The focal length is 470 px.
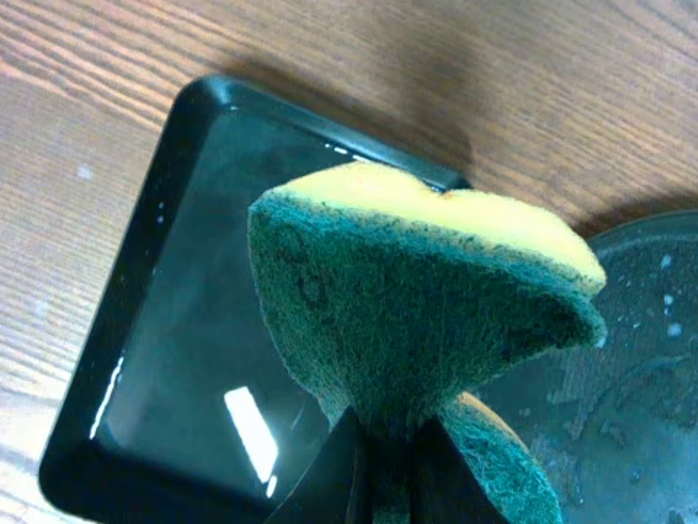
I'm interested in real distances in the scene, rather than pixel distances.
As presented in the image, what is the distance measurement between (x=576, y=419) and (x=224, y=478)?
0.811 feet

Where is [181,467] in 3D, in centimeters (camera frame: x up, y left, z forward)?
(-13.8, 11.2, 32.6)

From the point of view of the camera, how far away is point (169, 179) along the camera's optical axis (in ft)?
0.97

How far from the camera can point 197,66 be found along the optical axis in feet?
1.02

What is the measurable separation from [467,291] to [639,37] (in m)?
0.34

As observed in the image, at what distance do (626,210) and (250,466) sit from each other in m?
0.31

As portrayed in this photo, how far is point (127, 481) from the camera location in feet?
1.04

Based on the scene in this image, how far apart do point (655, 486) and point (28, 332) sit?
44.5 centimetres

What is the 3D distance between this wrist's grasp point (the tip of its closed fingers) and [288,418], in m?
0.24

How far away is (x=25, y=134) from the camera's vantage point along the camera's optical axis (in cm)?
31.3

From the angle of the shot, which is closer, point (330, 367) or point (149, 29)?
point (330, 367)

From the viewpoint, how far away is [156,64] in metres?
0.31

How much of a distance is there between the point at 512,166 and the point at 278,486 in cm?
27.1

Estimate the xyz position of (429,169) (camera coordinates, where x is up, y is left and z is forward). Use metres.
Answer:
(0.056, -0.049, 0.284)

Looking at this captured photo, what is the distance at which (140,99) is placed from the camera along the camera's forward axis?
312 millimetres

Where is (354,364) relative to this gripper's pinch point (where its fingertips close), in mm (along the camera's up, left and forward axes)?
(16, 6, -12)

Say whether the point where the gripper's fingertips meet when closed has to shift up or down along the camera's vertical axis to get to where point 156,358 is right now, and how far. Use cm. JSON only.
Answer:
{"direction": "down", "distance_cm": 3.0}

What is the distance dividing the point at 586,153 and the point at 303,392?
0.836 ft

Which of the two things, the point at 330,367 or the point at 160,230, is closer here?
the point at 330,367

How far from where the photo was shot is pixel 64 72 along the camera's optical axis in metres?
0.31

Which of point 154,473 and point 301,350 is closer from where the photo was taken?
point 301,350

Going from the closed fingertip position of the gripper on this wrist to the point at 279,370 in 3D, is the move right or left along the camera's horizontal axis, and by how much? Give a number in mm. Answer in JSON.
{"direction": "left", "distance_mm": 53}

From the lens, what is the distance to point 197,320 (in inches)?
12.59

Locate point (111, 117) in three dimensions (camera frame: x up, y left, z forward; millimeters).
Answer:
(92, 150, 312)

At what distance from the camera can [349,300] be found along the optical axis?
8.0cm
